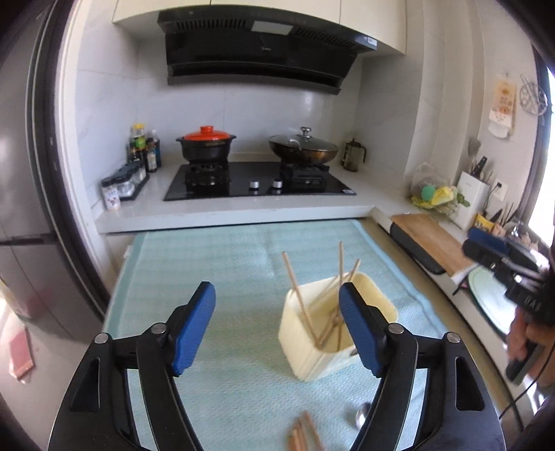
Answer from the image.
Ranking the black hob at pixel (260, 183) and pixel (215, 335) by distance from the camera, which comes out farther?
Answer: the black hob at pixel (260, 183)
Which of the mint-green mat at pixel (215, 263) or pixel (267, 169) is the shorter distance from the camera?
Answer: the mint-green mat at pixel (215, 263)
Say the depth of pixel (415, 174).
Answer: 830 mm
